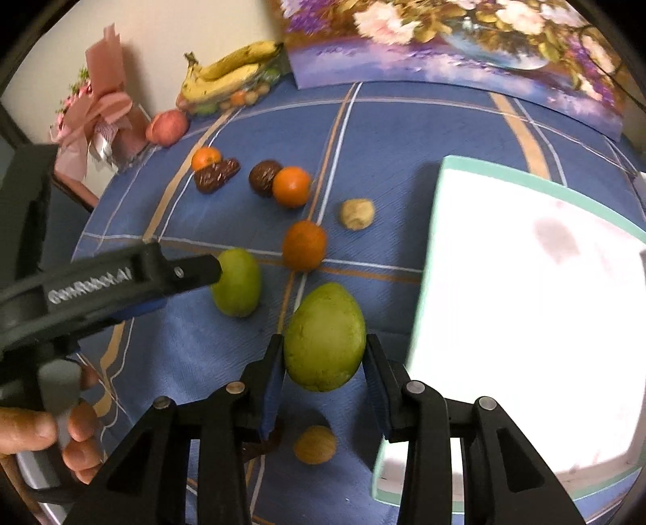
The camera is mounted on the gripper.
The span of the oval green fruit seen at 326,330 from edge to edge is 1.4 inches.
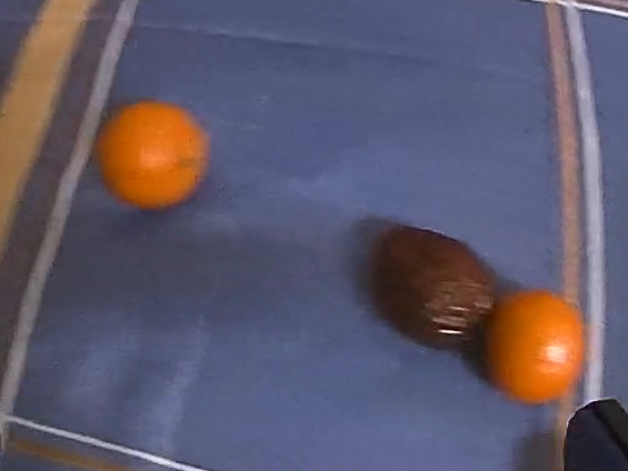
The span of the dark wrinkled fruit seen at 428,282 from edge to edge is 1.6 inches.
